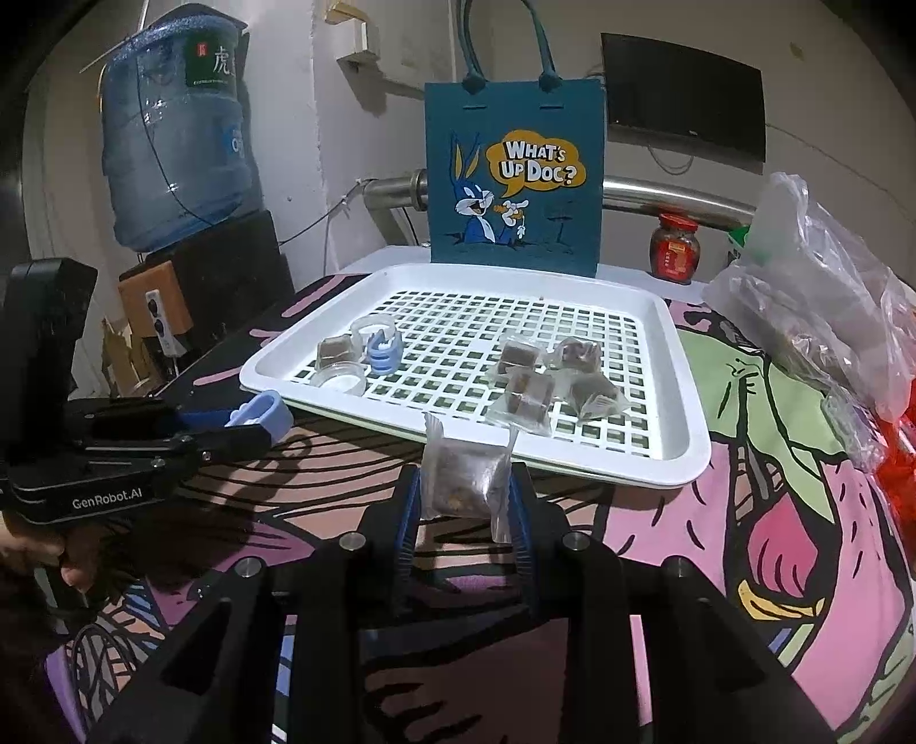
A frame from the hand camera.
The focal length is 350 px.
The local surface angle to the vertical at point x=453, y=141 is 2 degrees.
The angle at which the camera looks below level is 34 degrees.
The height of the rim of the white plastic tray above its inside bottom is 2.7 cm.
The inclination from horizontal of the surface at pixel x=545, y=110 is 85 degrees.
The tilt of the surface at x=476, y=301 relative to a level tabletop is 2 degrees.
